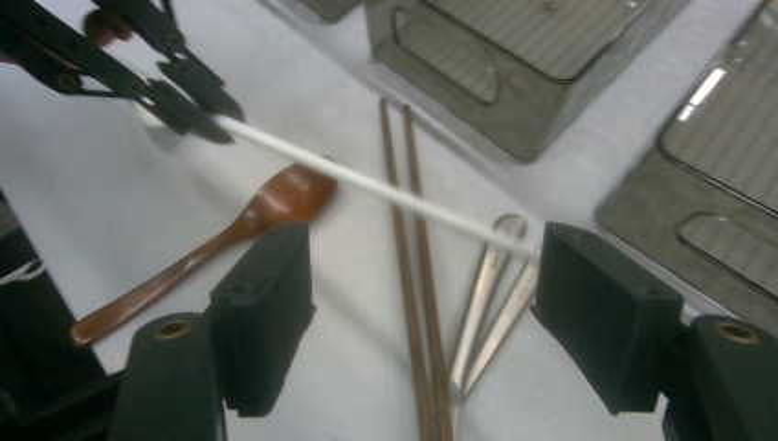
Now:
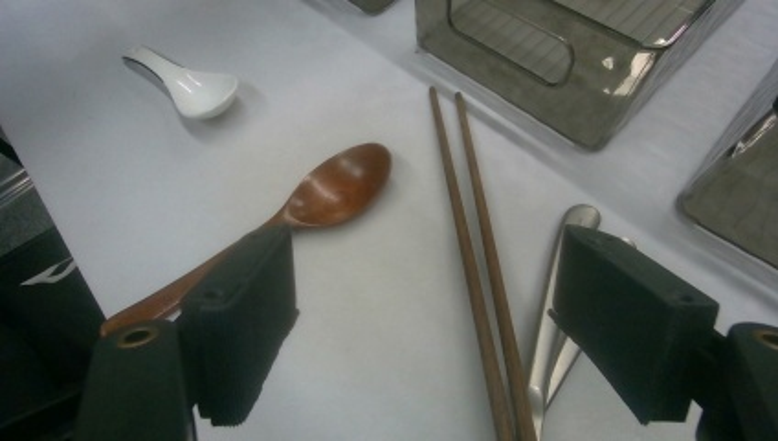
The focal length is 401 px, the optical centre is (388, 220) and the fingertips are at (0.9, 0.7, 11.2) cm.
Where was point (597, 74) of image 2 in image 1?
[522, 98]
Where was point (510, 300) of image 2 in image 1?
[439, 303]
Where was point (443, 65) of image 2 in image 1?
[394, 76]
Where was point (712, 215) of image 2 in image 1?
[624, 226]
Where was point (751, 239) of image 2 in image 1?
[654, 248]
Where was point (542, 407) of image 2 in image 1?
[460, 397]
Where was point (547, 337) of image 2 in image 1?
[471, 335]
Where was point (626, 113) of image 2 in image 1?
[551, 131]
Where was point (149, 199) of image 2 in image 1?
[115, 206]
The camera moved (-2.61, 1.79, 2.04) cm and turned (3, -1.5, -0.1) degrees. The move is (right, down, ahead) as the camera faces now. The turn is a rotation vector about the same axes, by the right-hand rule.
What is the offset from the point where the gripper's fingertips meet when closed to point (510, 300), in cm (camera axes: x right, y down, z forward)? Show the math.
Match in image 1: (439, 303)
Lens distortion: small
Without the rotation = (439, 303) rotated by (-3, 1.5, 0.1) degrees = (450, 326)
Shift in x = 450 − 510 = -60 px
Pixels from centre = 450 − 388 = 62 px
Depth = (focal length × move right − pixels from centre × move ahead) / shift = (401 × (-2.61) − 62 × 2.04) / (-60) = (-1046.61 − 126.48) / (-60) = -1173.09 / (-60) = 19.6 cm
Right of the camera = (x − centre x) × depth / focal length = (510 − 388) × 19.6 / 401 = 6.0 cm
Down from the camera = (y − centre y) × depth / focal length = (300 − 220) × 19.6 / 401 = 3.9 cm
Offset = (right, down, depth) − fingertips = (6.0, 3.9, 19.6) − (0.9, 0.7, 11.2) = (5.1, 3.2, 8.4) cm
Between the fingers? no
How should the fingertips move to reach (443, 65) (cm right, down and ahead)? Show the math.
Match in image 1: (394, 76)
Lens distortion: small
Without the rotation = (394, 76) rotated by (-3, 1.5, 0.1) degrees = (405, 99)
Shift in x = 405 − 443 = -38 px
Pixels from centre = 405 − 388 = 17 px
Depth = (focal length × move right − pixels from centre × move ahead) / shift = (401 × (-2.61) − 17 × 2.04) / (-38) = (-1046.61 − 34.68) / (-38) = -1081.29 / (-38) = 28.5 cm
Right of the camera = (x − centre x) × depth / focal length = (443 − 388) × 28.5 / 401 = 3.9 cm
Down from the camera = (y − centre y) × depth / focal length = (65 − 220) × 28.5 / 401 = -11.0 cm
Offset = (right, down, depth) − fingertips = (3.9, -11.0, 28.5) − (0.9, 0.7, 11.2) = (3.0, -11.7, 17.3) cm
Between the fingers? no
